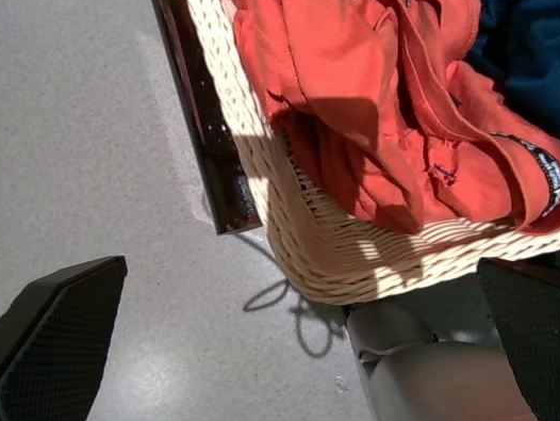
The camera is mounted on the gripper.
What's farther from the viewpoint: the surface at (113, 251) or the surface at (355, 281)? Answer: the surface at (113, 251)
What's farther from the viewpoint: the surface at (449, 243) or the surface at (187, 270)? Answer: the surface at (187, 270)
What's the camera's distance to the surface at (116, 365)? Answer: 0.619 metres
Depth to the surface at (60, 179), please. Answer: 0.615 metres
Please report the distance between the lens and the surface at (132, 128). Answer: 0.606 metres
